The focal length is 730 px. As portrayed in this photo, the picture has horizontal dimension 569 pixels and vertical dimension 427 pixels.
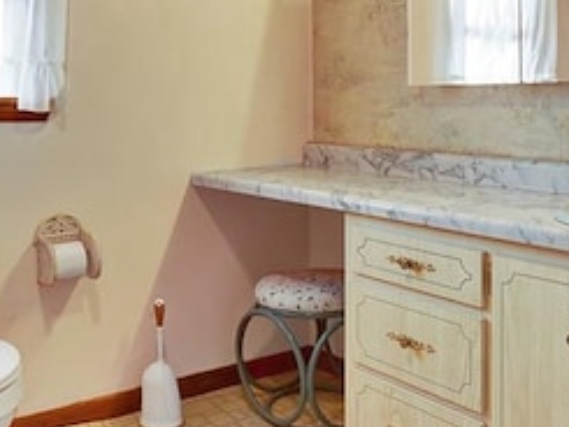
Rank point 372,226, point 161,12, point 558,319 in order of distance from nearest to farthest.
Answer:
point 558,319 → point 372,226 → point 161,12

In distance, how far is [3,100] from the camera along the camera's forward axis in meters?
2.23

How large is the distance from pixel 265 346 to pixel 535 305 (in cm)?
154

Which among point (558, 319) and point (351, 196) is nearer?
point (558, 319)

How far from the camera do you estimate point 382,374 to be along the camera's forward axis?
6.92 feet

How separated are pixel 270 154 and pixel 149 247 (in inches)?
24.9

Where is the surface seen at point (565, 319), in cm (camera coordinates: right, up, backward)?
(59, -21, -166)

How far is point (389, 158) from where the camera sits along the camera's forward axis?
269 centimetres

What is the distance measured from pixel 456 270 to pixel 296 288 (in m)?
0.77

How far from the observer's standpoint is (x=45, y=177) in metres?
2.38

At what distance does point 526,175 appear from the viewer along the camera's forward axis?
7.55 feet

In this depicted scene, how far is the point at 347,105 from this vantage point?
2.91 meters

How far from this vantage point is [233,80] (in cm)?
279

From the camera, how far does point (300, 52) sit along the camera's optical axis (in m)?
2.99

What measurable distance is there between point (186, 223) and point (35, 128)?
2.28ft

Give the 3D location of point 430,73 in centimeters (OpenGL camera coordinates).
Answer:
(50, 49, -252)

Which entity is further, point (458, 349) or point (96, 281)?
point (96, 281)

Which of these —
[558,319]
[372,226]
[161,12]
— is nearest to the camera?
[558,319]

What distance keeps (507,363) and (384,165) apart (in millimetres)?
1069

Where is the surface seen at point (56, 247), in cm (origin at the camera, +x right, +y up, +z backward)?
(-74, -10, -234)

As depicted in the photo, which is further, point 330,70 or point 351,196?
point 330,70

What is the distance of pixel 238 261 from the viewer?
116 inches

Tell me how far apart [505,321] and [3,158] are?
5.10ft
